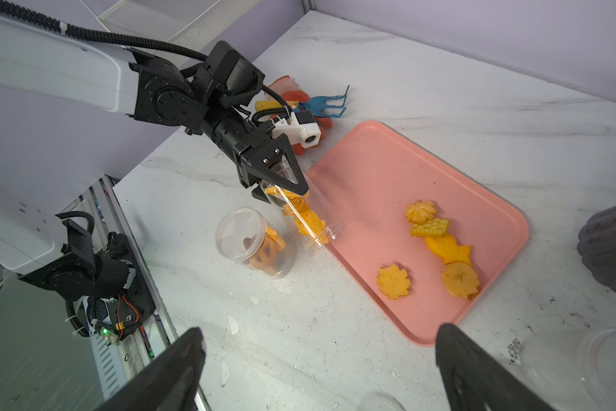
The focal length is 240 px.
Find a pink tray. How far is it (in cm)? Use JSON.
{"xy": [376, 172], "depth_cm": 41.8}
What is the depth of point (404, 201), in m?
0.383
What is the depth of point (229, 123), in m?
0.341
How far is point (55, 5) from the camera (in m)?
0.434
